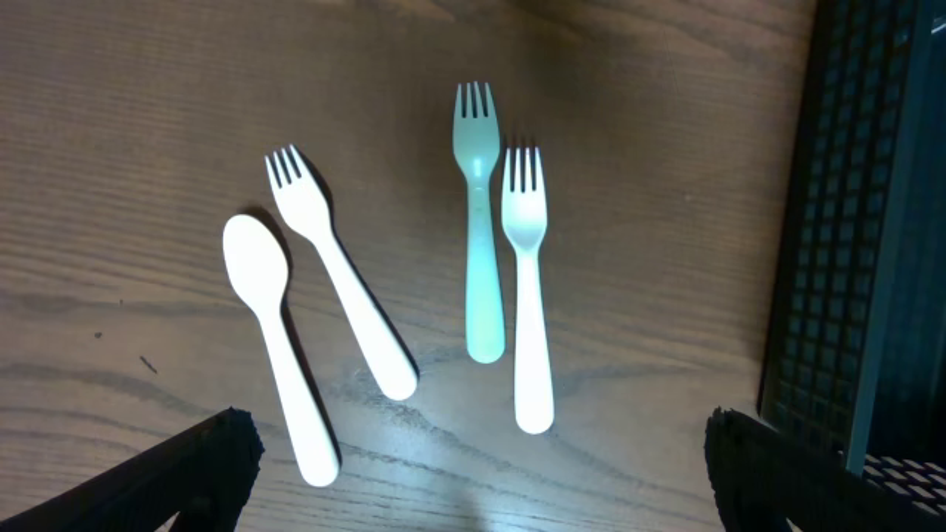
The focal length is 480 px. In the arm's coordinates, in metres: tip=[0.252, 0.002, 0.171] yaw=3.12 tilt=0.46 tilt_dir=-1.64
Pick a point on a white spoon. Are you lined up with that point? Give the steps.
White spoon: at (257, 268)
Where the gripper would land: (467, 326)
Gap right in the picture ≈ -0.119 m
Gap up in the picture ≈ 0.032 m
Picture right, in the arm's axes = (cos(yaw), sin(yaw)) = (cos(3.12), sin(3.12)) = (-1.000, 0.022)
Picture up, in the arm's axes = (-sin(yaw), cos(yaw)) = (-0.022, -1.000)
Move = gap right × picture right + gap up × picture up = -0.119 × (-1.000, 0.022) + 0.032 × (-0.022, -1.000) = (0.118, -0.035) m
New position = tip + move = (0.252, 0.002) + (0.118, -0.035) = (0.370, -0.033) m
Distance to move = √(0.118² + (-0.035)²) = 0.123 m
Lined up (within 0.02 m)? 0.123 ≥ 0.02, so no
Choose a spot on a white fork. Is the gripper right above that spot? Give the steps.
White fork: at (523, 189)
Where the gripper would land: (467, 326)
Gap right in the picture ≈ 0.031 m
Gap up in the picture ≈ 0.079 m
Picture right, in the arm's axes = (cos(yaw), sin(yaw)) = (cos(3.12), sin(3.12)) = (-1.000, 0.022)
Picture up, in the arm's axes = (-sin(yaw), cos(yaw)) = (-0.022, -1.000)
Move = gap right × picture right + gap up × picture up = 0.031 × (-1.000, 0.022) + 0.079 × (-0.022, -1.000) = (-0.033, -0.078) m
New position = tip + move = (0.252, 0.002) + (-0.033, -0.078) = (0.219, -0.076) m
Distance to move = √((-0.033)² + (-0.078)²) = 0.085 m
Lined up (within 0.02 m)? 0.085 ≥ 0.02, so no
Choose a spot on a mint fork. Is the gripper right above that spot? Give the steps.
Mint fork: at (475, 116)
Where the gripper would land: (467, 326)
Gap right in the picture ≈ 0.003 m
Gap up in the picture ≈ 0.119 m
Picture right, in the arm's axes = (cos(yaw), sin(yaw)) = (cos(3.12), sin(3.12)) = (-1.000, 0.022)
Picture up, in the arm's axes = (-sin(yaw), cos(yaw)) = (-0.022, -1.000)
Move = gap right × picture right + gap up × picture up = 0.003 × (-1.000, 0.022) + 0.119 × (-0.022, -1.000) = (-0.006, -0.119) m
New position = tip + move = (0.252, 0.002) + (-0.006, -0.119) = (0.246, -0.117) m
Distance to move = √((-0.006)² + (-0.119)²) = 0.119 m
Lined up (within 0.02 m)? 0.119 ≥ 0.02, so no
